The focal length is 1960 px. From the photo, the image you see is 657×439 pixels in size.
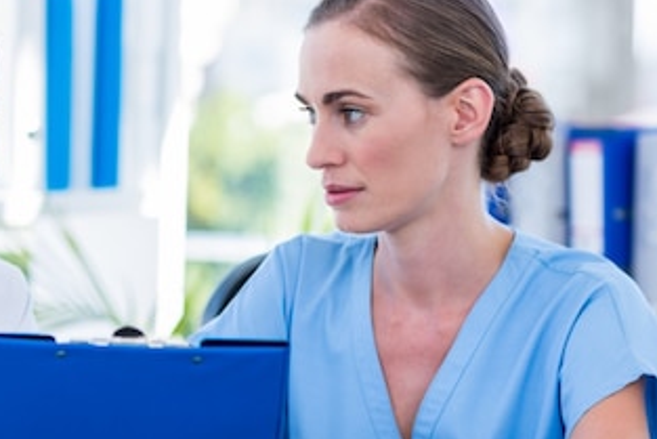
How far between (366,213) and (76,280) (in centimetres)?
145

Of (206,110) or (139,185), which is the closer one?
(139,185)

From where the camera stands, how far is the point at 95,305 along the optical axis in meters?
3.31

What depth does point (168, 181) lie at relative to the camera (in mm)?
3372

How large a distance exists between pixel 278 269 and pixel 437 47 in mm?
317

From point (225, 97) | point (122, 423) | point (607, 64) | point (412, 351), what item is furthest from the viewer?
point (225, 97)

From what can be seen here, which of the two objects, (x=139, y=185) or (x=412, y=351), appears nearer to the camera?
(x=412, y=351)

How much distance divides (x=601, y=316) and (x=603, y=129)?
54.4 inches

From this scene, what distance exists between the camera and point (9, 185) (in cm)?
316

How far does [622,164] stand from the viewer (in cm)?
329

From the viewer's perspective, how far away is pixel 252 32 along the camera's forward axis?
17.1 ft

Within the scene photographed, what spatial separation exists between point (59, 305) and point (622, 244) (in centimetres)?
95

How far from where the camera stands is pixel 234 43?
5231 millimetres

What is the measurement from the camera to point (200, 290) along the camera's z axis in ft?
13.7

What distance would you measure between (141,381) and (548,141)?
0.74 metres

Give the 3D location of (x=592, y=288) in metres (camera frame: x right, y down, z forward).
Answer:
(0.27, 0.07, 2.00)

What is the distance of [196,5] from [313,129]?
122 inches

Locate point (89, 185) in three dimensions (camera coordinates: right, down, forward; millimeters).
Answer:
(-397, -56, 3239)

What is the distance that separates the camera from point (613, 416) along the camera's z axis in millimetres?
1909

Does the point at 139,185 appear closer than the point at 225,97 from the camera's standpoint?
Yes

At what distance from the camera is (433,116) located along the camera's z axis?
6.60 feet

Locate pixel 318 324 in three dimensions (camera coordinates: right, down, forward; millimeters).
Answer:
(-11, 113, 2100)

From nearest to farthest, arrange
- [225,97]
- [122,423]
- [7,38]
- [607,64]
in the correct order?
[122,423] → [7,38] → [607,64] → [225,97]
